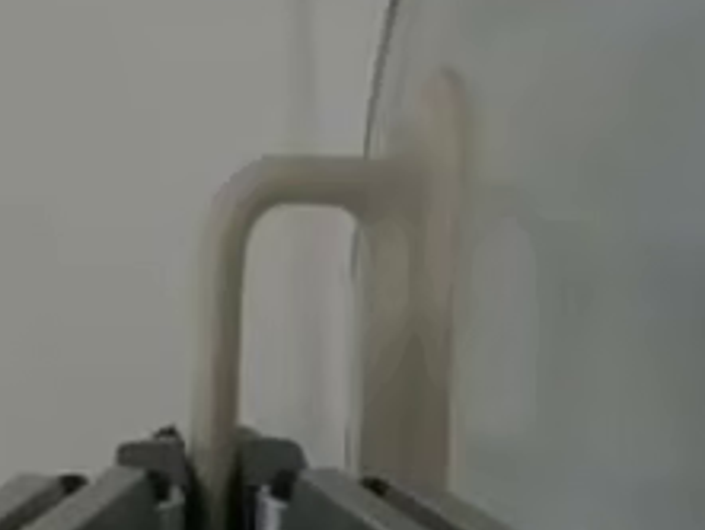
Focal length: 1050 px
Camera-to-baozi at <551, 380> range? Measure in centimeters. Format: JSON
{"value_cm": null}

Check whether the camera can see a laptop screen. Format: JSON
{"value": false}

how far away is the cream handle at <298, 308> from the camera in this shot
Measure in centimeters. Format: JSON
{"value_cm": 54.9}

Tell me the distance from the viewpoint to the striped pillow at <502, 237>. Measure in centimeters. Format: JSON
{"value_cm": null}

